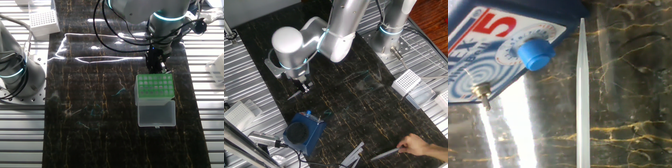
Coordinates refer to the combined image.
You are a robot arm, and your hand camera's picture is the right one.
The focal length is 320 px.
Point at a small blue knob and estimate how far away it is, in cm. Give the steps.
Pixel: (534, 53)
Edges: (522, 62), (550, 44)
Apparent span = √((550 - 522)² + (62 - 44)²) = 33 px
Real span ≈ 2.5 cm
Depth = focal length × real span / apparent span = 320 × 2.5 / 33 = 24.2 cm
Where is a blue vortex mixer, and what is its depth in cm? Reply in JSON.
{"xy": [452, 36], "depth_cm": 18.3}
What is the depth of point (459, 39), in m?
0.189
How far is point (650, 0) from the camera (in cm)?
27.3
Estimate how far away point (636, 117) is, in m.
0.321
